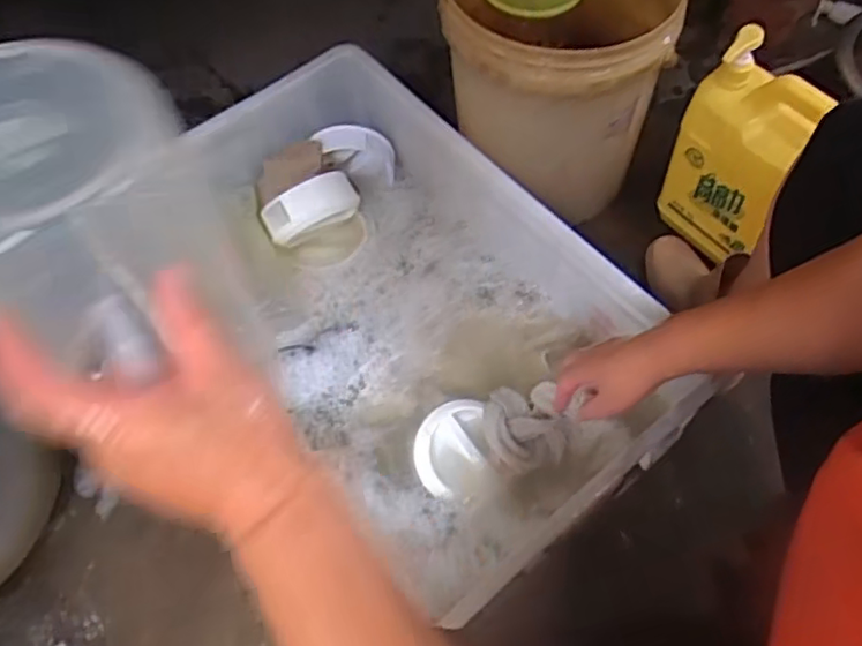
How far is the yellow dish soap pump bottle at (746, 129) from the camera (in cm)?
93.1
